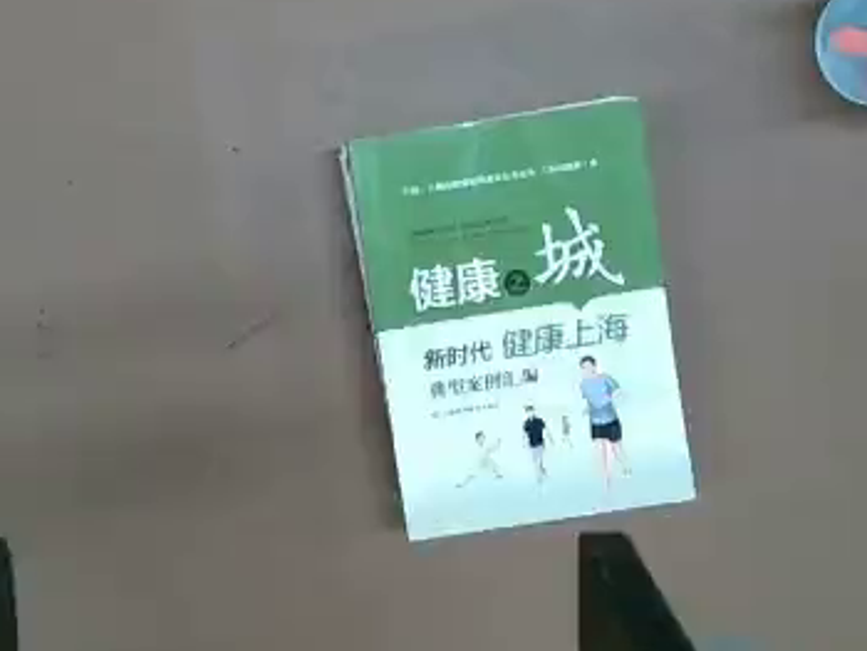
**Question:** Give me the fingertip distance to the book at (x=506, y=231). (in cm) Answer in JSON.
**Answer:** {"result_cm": 41.8}

